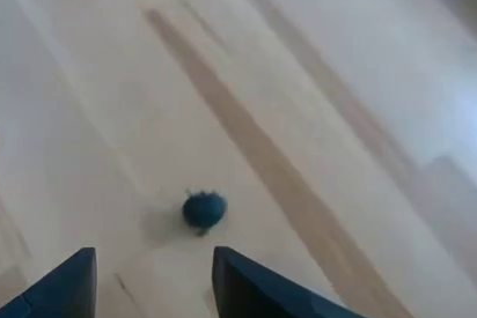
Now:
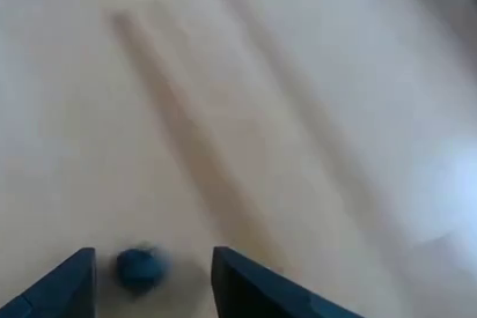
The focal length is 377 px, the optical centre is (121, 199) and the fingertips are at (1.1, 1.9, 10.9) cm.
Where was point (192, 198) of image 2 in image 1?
[237, 153]
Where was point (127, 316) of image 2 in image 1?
[198, 247]
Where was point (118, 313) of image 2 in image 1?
[190, 246]
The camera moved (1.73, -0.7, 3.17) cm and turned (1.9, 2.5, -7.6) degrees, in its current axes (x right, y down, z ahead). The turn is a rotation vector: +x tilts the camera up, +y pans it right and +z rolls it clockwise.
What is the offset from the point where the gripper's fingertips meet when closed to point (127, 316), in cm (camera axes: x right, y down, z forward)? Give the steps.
In image 1: (198, 247)
Lens distortion: small
Corrected for the turn = (198, 247) rotated by (-1.9, -2.5, 7.6) degrees = (174, 268)
Disparity in y = 268 - 316 = -48 px
Pixels from centre = 268 - 199 = 69 px
Depth = (focal length * move down - pixels from centre * move ahead) / disparity = (377 * (-0.7) - 69 * 3.17) / (-48) = (-263.9 - 218.73) / (-48) = -482.63 / (-48) = 10.1 cm
Right of the camera = (x - centre x) * depth / focal length = (127 - 121) * 10.1 / 377 = 0.2 cm
Down from the camera = (y - centre y) * depth / focal length = (316 - 199) * 10.1 / 377 = 3.1 cm
Offset = (right, down, depth) - fingertips = (0.2, 3.1, 10.1) - (1.1, 1.9, 10.9) = (-0.9, 1.2, -0.8) cm
If I closed now, would that point be between the fingertips? yes
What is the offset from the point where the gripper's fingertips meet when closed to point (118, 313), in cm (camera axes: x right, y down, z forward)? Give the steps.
In image 1: (190, 246)
Lens distortion: small
Corrected for the turn = (190, 246) rotated by (-1.9, -2.5, 7.6) degrees = (166, 266)
Disparity in x = 166 - 118 = 48 px
Pixels from centre = 166 - 121 = 45 px
Depth = (focal length * move right - pixels from centre * move ahead) / disparity = (377 * 1.73 - 45 * 3.17) / 48 = (652.21 - 142.65) / 48 = 509.56 / 48 = 10.6 cm
Right of the camera = (x - centre x) * depth / focal length = (118 - 121) * 10.6 / 377 = -0.1 cm
Down from the camera = (y - centre y) * depth / focal length = (313 - 199) * 10.6 / 377 = 3.2 cm
Offset = (right, down, depth) - fingertips = (-0.1, 3.2, 10.6) - (1.1, 1.9, 10.9) = (-1.2, 1.3, -0.3) cm
If I closed now, would that point be between the fingertips? maybe
